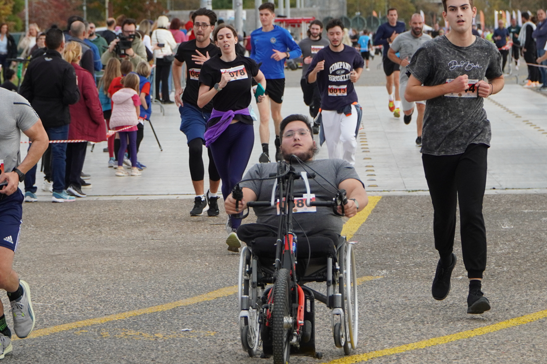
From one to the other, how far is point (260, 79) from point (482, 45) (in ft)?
13.6

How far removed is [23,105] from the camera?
699 cm

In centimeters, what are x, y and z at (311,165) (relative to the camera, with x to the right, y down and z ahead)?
(22, -10, 701)

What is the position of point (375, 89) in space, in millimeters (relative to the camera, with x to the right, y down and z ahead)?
(2948, -2678, 35367)

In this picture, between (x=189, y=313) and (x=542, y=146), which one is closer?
(x=189, y=313)

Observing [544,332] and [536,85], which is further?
[536,85]

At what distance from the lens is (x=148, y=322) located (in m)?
7.80

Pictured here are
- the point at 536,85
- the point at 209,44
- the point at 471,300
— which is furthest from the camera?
the point at 536,85

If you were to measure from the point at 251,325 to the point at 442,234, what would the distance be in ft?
6.36

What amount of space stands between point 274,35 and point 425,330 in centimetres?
1113

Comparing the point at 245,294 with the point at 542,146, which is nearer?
the point at 245,294

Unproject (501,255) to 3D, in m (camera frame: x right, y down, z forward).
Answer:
(1.88, 0.61, 10.14)

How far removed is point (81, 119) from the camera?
48.4 feet

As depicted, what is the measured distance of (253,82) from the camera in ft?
38.2

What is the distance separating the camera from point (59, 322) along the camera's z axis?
26.0 feet

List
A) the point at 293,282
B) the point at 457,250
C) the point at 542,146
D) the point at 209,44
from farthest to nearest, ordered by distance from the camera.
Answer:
the point at 542,146 > the point at 209,44 > the point at 457,250 > the point at 293,282

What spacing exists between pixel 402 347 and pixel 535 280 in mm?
2318

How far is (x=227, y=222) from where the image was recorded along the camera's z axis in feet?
40.8

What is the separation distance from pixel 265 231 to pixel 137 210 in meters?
6.91

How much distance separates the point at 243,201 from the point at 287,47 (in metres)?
11.5

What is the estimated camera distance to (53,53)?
13949 mm

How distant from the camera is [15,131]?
23.0ft

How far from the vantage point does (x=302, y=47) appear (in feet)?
89.4
